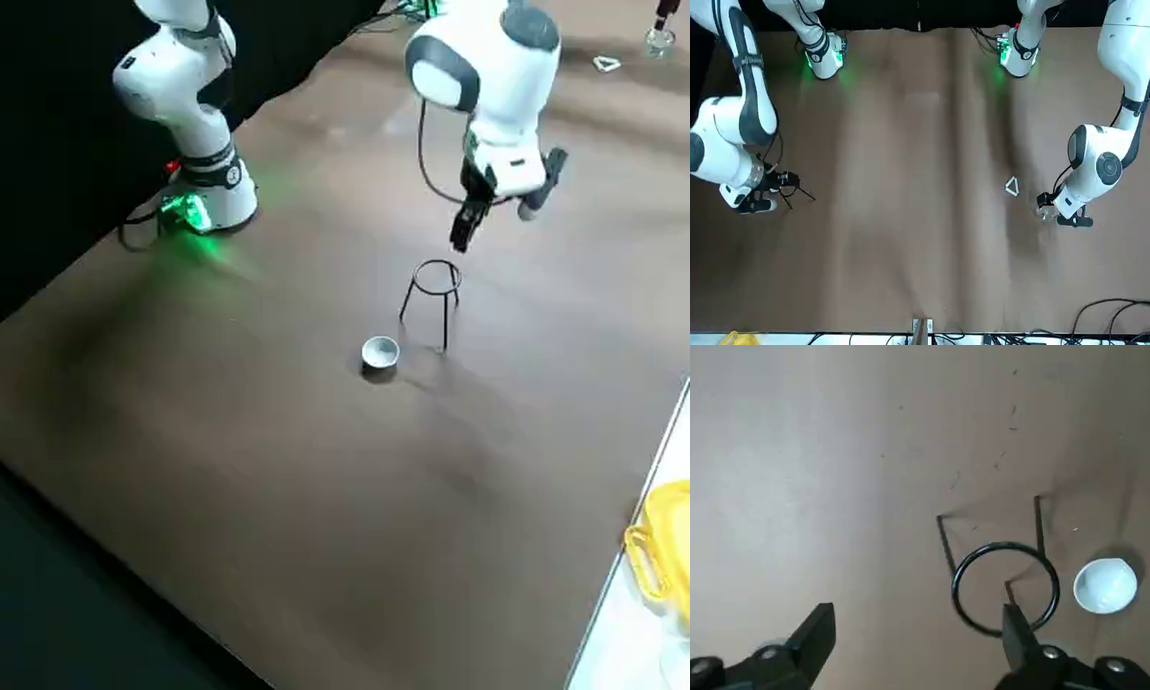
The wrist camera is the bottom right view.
Is the crucible at <1105, 585> right of the gripper or left of it? Answer: right
Tell me how far the end effector's fingertips are from the tripod at <1005, 587>. I need it in centimetres. Leave out the unit. Answer: 23.2
Along the gripper's pointing direction, how far is the fingertip plane from the crucible at <1105, 585>? I need it in centimetres. Leave out the unit. Answer: 17.9
